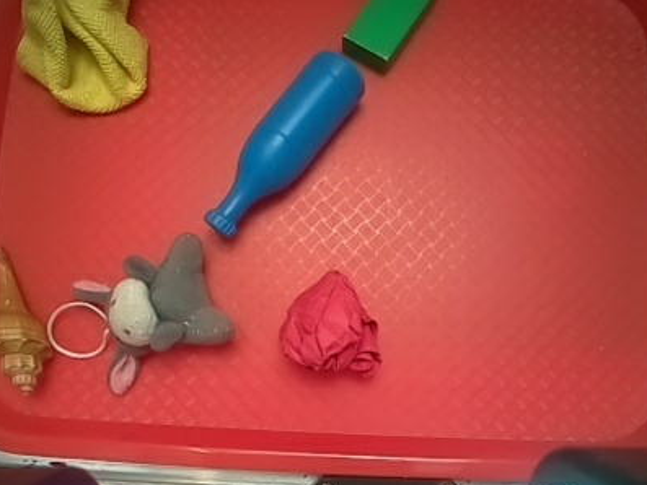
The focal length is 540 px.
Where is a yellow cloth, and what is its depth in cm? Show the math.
Location: (82, 26)
Edges: (22, 36), (128, 22)
Span in the image = sqrt((128 - 22)^2 + (36 - 22)^2) = 107 px
Actual span ≈ 5.9 cm
Depth = focal length * actual span / span in the image = 540 * 5.9 / 107 = 29.8 cm
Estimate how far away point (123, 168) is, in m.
0.304
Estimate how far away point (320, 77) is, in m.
0.279
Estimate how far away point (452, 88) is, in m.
0.302
